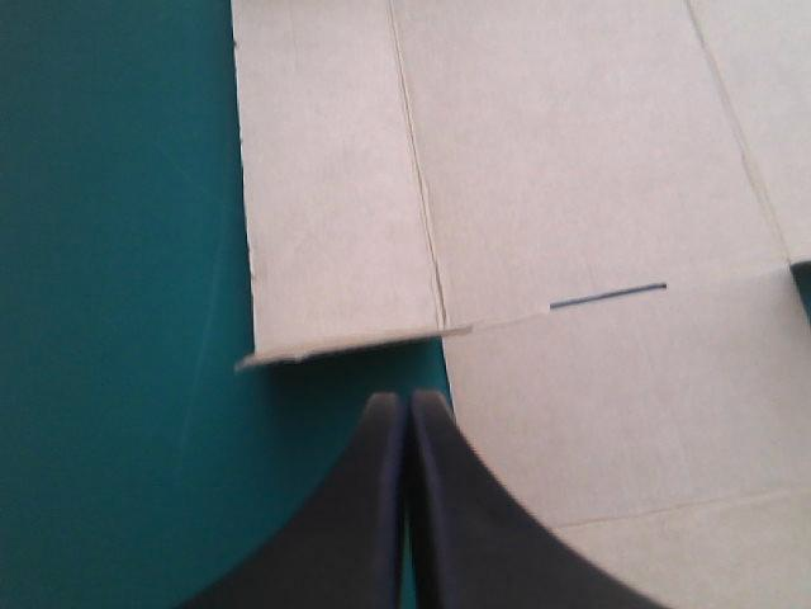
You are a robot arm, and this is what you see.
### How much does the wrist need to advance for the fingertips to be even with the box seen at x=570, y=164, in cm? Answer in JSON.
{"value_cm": 25.2}

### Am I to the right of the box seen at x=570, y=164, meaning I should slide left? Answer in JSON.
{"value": false}

